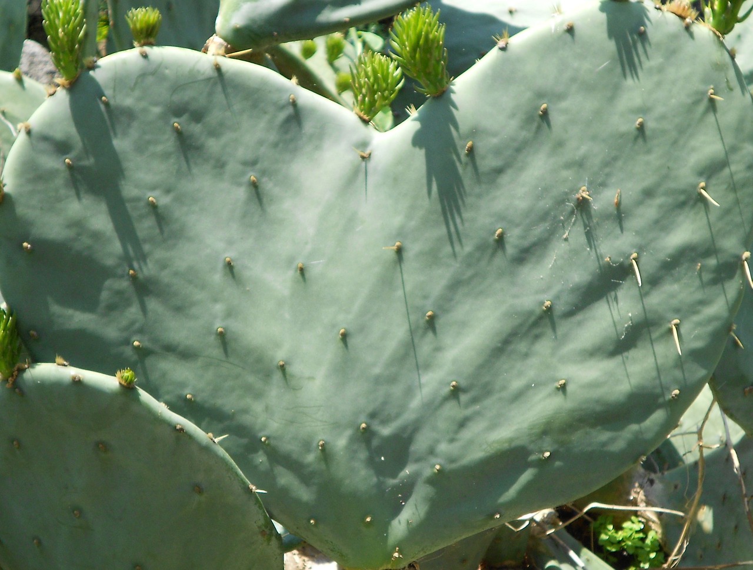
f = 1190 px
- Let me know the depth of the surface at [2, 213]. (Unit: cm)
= 62.9
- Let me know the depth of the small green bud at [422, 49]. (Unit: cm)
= 60.3
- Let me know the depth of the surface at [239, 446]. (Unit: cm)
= 65.2
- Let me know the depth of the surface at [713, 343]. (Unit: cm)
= 62.8
